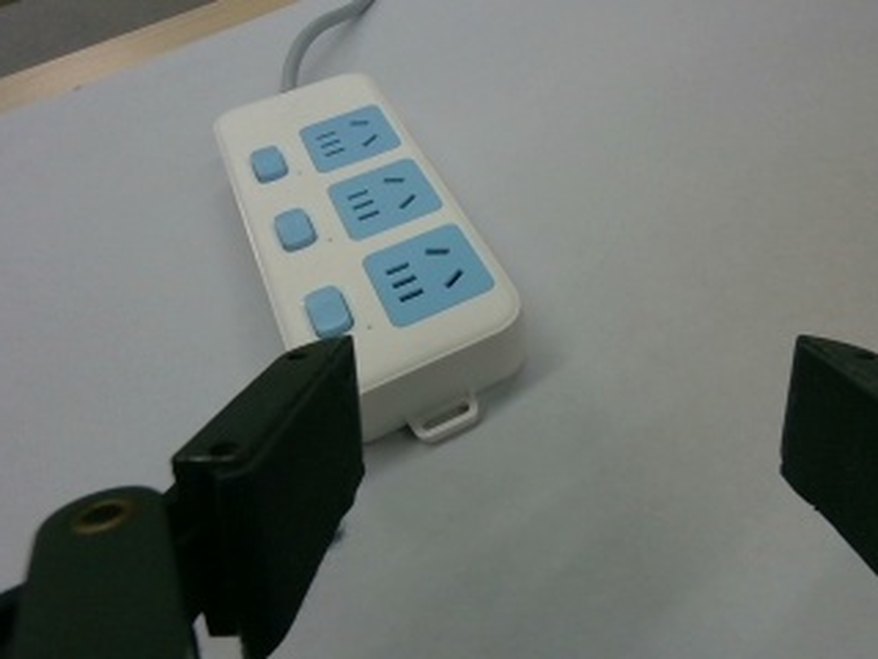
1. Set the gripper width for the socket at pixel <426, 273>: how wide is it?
I'd say 3.4 cm.
